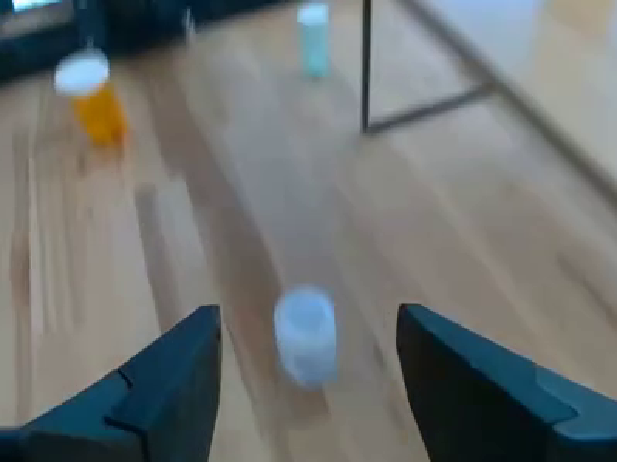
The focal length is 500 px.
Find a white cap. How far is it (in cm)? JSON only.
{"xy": [82, 68], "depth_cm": 42.2}
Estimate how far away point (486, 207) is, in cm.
36.3
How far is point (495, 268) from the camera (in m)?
0.33
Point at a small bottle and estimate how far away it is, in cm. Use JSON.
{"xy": [313, 13], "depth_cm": 44.4}
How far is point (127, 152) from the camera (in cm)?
44.7
